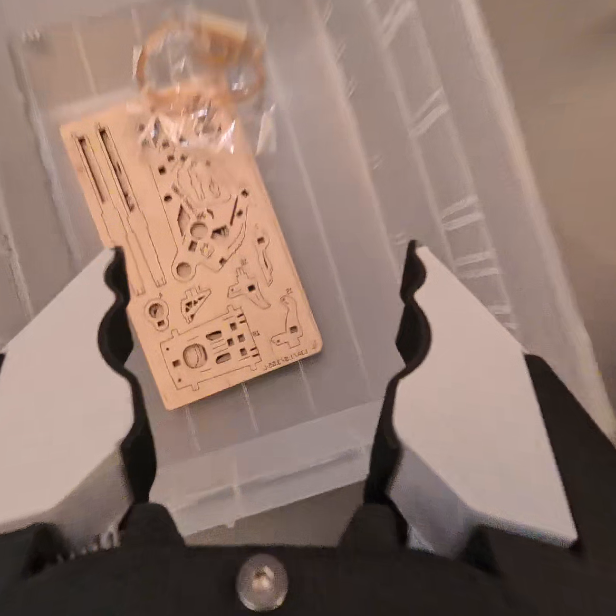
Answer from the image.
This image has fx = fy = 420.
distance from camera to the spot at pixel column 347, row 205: 25 cm.
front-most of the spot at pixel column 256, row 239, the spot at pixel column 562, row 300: The spot at pixel column 562, row 300.
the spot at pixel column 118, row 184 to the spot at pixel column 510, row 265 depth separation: 5 cm.
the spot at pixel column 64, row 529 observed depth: 6 cm.
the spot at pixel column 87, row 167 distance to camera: 22 cm.
